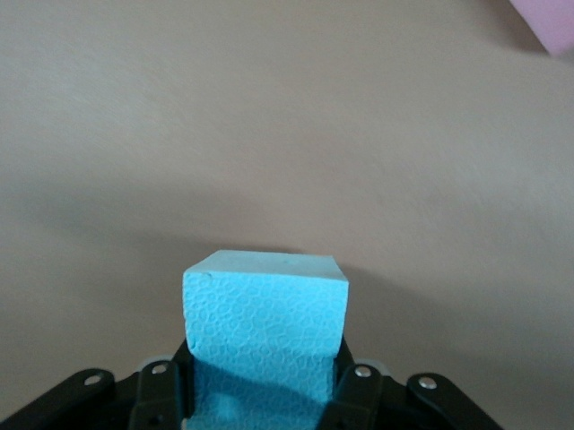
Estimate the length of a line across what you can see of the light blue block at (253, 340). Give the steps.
Physical size: about 5.3 cm
Endpoints: (187, 340), (340, 340)
Apparent size = 340 - 187 = 153 px
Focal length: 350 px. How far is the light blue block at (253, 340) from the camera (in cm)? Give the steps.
Depth = focal length * physical size / apparent size = 350 * 5.3 / 153 = 12.1 cm
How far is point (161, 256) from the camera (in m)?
0.218
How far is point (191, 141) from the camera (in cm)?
21.3
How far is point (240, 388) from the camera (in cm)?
12.3
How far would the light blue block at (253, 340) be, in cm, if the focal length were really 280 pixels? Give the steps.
Depth = focal length * physical size / apparent size = 280 * 5.3 / 153 = 9.7 cm
